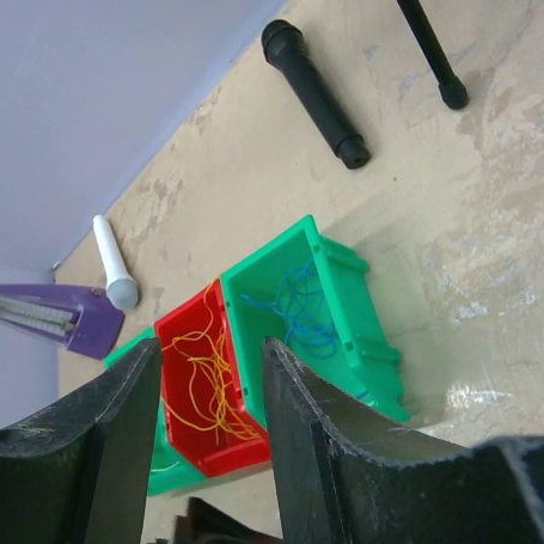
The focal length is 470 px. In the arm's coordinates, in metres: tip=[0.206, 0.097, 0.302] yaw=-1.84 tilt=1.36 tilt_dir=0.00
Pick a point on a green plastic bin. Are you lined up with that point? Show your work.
Green plastic bin: at (361, 367)
Going straight down, the gripper lands at: (532, 413)
Error right in the picture ~ -0.081 m
Error up in the picture ~ 0.035 m
Picture right, in the arm's axes = (cos(yaw), sin(yaw)) = (cos(-1.84), sin(-1.84)) = (-0.266, -0.964)
Picture up, in the arm's axes = (-sin(yaw), cos(yaw)) = (0.964, -0.266)
Move = error right * picture right + error up * picture up = -0.081 * (-0.266, -0.964) + 0.035 * (0.964, -0.266) = (0.055, 0.069) m
Target = tip + move = (0.206, 0.097) + (0.055, 0.069) = (0.261, 0.166) m
Distance to move = sqrt(0.055**2 + 0.069**2) = 0.088 m
Lined up (within 0.02 m)? 0.088 >= 0.02, so no
